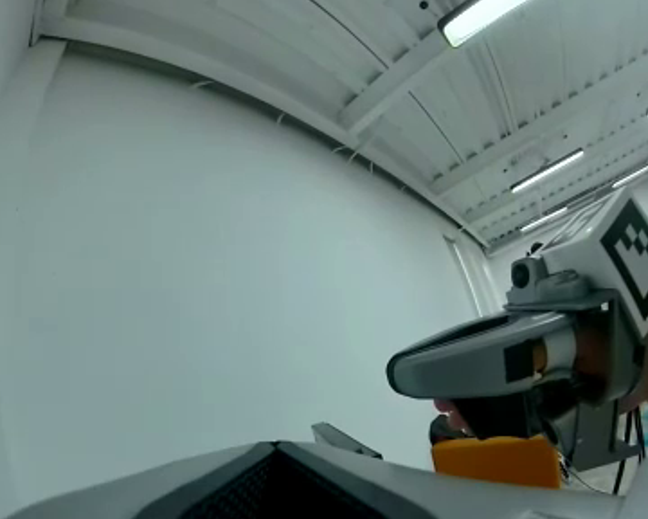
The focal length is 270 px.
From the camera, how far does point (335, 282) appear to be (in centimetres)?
131.8

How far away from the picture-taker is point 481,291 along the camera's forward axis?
12.765 ft

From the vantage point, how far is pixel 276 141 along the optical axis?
5.381ft

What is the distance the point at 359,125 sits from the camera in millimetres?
2094

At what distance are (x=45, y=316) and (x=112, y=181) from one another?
0.50 metres

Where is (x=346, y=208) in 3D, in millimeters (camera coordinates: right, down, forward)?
(148, -333, 1812)

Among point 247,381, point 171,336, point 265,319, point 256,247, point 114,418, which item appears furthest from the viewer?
point 256,247

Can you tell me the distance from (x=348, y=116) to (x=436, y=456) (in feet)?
7.91

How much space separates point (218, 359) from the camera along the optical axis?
0.69 meters

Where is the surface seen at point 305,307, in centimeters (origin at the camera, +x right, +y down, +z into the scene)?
(-7.2, 18.8, 107.1)

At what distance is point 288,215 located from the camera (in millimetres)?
1311

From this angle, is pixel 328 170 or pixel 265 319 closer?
pixel 265 319

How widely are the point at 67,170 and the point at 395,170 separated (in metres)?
2.72

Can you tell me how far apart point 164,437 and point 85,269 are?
47.6 centimetres

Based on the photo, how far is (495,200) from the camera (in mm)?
4573

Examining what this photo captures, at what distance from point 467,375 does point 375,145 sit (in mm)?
2736

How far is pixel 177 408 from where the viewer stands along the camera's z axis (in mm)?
531

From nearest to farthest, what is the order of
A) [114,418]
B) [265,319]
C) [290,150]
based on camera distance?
[114,418] → [265,319] → [290,150]

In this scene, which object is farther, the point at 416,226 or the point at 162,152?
the point at 416,226

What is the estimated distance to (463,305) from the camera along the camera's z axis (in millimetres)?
2846

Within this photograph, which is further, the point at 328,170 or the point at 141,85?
the point at 328,170

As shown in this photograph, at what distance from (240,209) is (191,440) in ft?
2.85

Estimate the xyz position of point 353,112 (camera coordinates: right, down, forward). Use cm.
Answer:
(25.6, -113.6, 208.6)
